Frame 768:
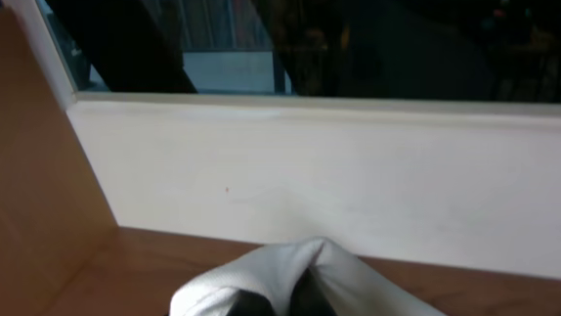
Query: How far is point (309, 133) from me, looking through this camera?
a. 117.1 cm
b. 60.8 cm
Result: b
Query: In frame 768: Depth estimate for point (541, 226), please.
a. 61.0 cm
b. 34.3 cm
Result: a
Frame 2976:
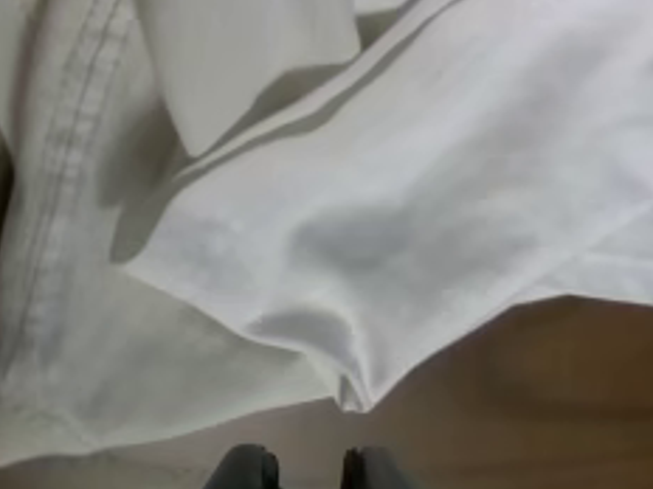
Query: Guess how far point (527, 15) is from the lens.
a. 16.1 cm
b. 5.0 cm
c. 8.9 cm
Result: a
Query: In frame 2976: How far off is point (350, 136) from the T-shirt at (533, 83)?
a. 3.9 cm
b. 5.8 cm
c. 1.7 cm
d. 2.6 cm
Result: a
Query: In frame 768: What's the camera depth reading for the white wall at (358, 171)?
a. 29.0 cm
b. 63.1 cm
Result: b
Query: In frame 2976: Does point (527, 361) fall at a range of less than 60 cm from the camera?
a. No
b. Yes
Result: b
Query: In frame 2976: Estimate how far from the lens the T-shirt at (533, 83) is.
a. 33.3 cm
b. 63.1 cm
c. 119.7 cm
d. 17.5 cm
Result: d
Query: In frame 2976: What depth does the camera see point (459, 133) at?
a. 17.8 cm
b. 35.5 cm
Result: a
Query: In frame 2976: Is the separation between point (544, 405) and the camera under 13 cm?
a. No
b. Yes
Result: a
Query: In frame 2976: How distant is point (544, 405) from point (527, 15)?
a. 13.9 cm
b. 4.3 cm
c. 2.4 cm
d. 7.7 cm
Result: a
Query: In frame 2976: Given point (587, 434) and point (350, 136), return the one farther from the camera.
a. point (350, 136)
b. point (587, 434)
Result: b
